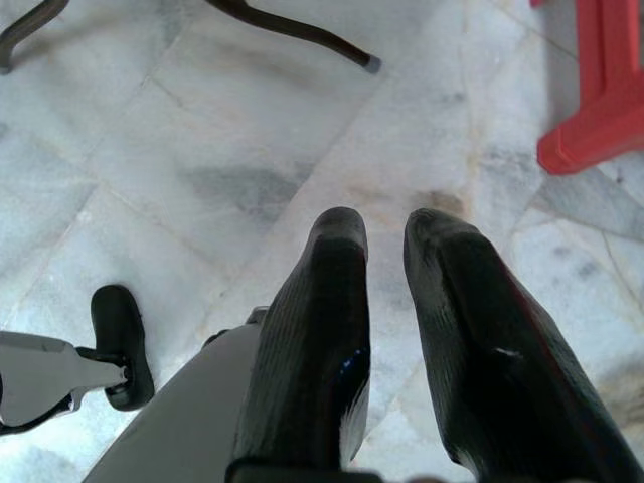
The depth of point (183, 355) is 25.0 in.
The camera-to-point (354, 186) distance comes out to 25.9 in.
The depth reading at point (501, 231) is 25.7 in.
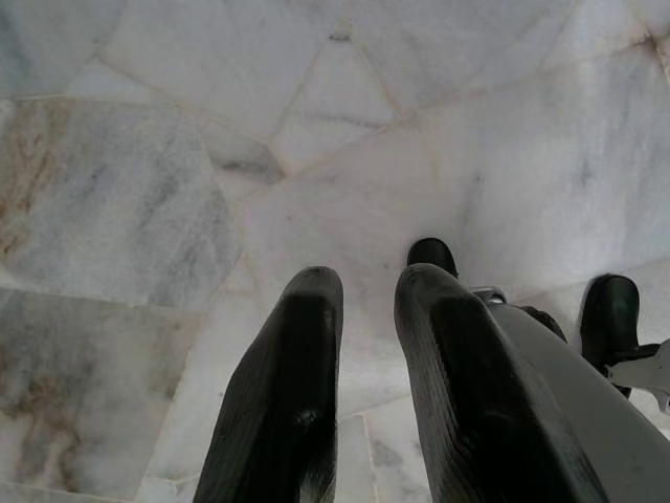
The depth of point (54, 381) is 27.6 in.
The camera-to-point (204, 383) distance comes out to 26.8 in.
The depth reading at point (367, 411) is 26.0 in.
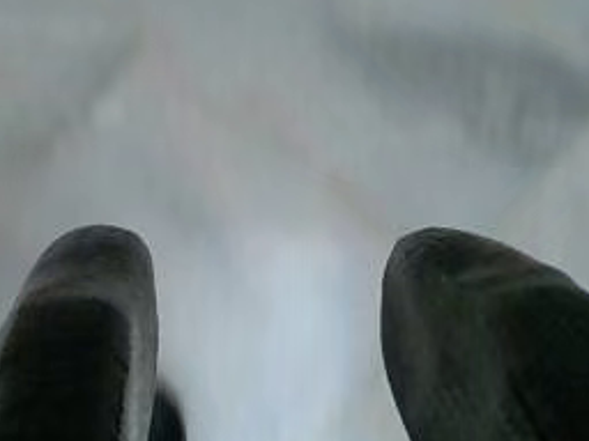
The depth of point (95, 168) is 25.3 in.
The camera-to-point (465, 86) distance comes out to 27.3 in.
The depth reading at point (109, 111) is 25.6 in.
